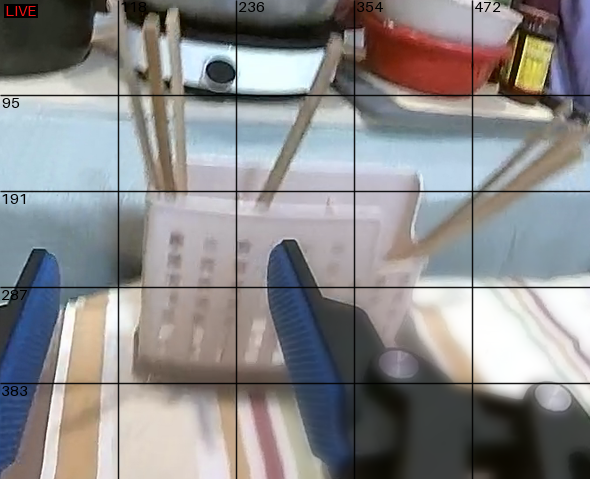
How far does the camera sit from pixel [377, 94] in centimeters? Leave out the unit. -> 61.3
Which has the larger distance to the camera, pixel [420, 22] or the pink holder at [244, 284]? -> pixel [420, 22]
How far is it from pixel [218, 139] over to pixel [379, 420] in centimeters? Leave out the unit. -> 45.2
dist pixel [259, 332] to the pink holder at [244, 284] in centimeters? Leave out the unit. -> 4.2
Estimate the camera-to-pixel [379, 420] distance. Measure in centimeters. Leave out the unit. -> 8.1
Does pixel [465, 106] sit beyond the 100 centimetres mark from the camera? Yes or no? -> no
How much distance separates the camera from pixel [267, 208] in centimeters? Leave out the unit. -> 30.1
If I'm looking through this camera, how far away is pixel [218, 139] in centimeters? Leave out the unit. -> 50.7
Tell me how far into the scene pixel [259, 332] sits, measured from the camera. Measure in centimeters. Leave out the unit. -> 35.0
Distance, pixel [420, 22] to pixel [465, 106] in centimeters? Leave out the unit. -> 12.7
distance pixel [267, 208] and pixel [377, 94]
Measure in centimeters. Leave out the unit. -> 36.2
